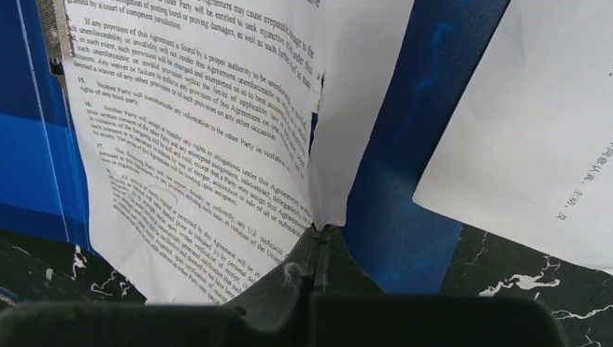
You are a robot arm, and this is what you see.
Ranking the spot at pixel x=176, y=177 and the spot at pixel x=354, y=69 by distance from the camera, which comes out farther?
The spot at pixel x=176, y=177.
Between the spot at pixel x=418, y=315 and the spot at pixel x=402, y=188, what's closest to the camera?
The spot at pixel x=418, y=315.
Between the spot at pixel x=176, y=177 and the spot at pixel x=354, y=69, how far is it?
12.1 centimeters.
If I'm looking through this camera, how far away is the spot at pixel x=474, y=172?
18.3 centimeters.
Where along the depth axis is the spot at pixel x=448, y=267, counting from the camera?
21.1 centimeters.
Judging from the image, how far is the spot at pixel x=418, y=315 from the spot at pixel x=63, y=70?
25.9 centimeters.
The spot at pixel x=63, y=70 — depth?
23.7 centimeters.
